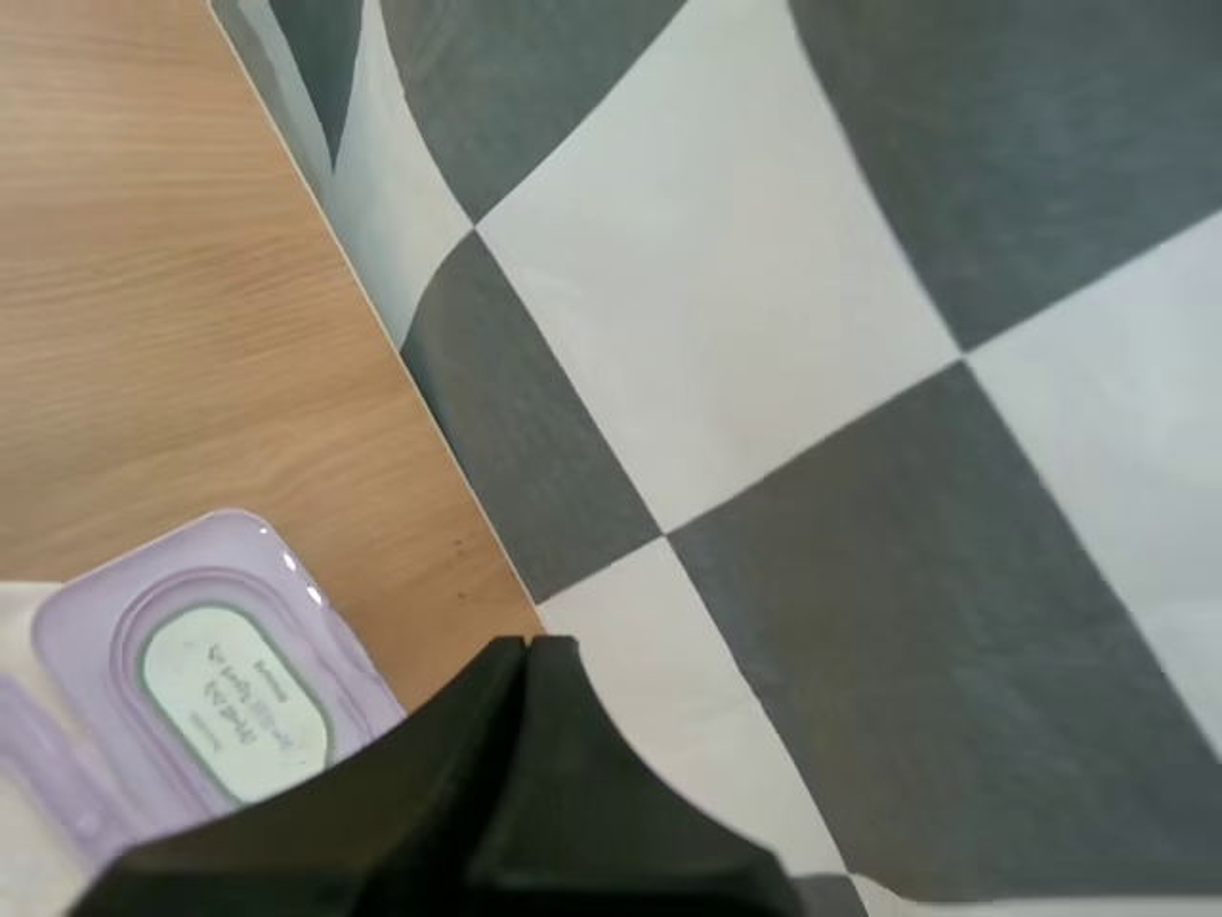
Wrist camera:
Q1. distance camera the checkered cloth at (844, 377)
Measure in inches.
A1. Approximately 8.8 inches.

